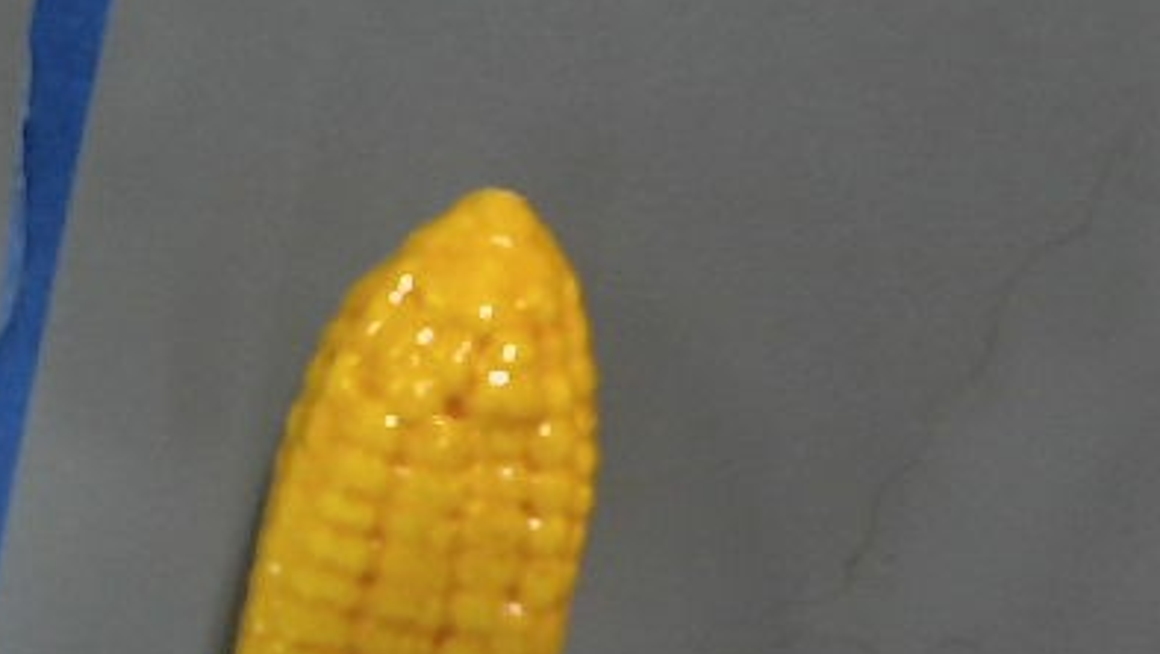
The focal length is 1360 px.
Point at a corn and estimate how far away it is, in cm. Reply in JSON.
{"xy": [437, 469], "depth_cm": 15.0}
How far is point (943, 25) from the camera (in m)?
0.177
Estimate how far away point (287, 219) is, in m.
0.183
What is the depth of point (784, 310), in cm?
18.2
